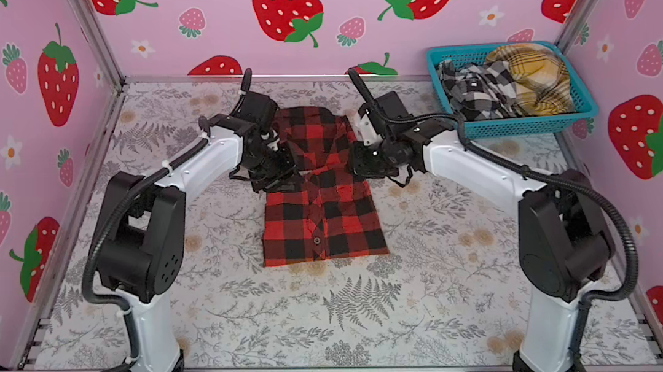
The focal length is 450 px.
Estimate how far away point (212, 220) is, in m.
0.972
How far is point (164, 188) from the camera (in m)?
0.526
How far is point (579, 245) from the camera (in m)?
0.524
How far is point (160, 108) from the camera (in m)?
1.172
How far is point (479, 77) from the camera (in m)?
1.118
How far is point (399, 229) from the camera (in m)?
0.955
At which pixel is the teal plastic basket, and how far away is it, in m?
(517, 88), 1.102 m
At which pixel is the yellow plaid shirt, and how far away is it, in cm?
(542, 84), 108.7 cm
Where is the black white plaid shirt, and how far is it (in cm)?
(486, 91), 107.6 cm
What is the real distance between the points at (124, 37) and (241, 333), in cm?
77.5
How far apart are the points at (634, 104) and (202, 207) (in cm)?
93.6
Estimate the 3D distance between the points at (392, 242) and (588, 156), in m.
0.564
